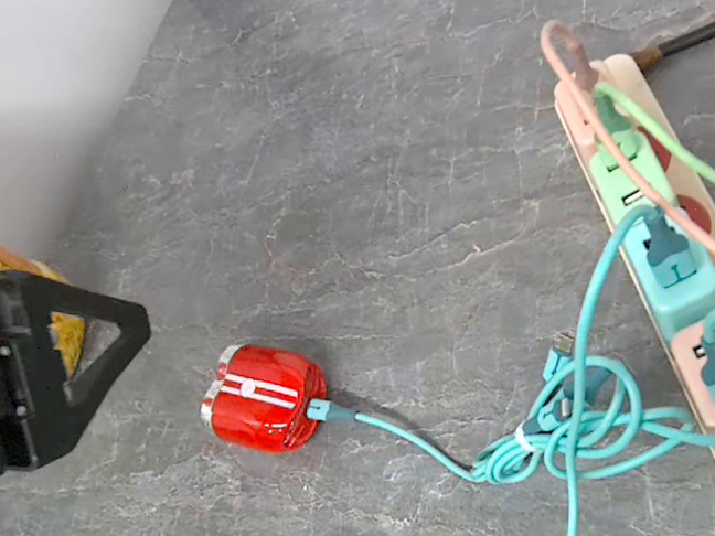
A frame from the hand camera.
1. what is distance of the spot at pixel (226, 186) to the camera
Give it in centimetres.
about 58.6 centimeters
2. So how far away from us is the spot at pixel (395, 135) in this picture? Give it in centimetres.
about 50.9 centimeters
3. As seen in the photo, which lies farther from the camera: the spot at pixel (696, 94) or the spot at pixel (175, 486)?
the spot at pixel (175, 486)
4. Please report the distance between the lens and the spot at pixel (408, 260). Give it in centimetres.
about 45.1 centimeters
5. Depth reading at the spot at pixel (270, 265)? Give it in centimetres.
about 51.8 centimeters
